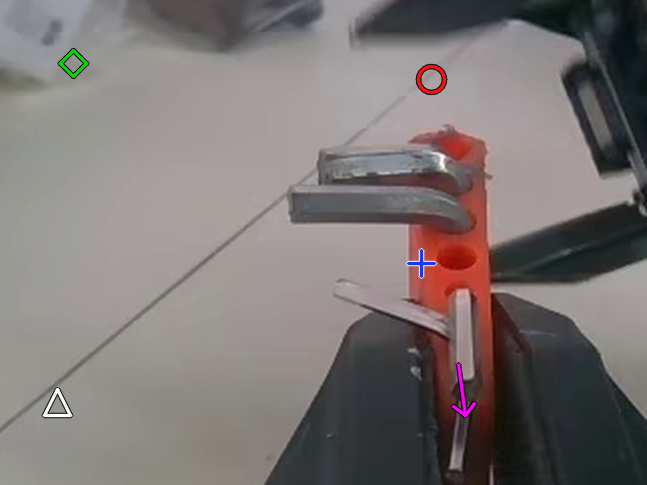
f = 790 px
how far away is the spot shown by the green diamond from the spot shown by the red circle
Estimated: 24.1 centimeters.
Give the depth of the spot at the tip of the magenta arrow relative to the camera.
Looks like 7.9 centimeters.
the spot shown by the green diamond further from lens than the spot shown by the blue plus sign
Yes
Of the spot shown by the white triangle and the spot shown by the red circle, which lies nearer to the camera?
The spot shown by the white triangle is nearer the lens.
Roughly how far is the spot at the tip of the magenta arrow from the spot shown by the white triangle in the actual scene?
Roughly 23.4 centimeters.
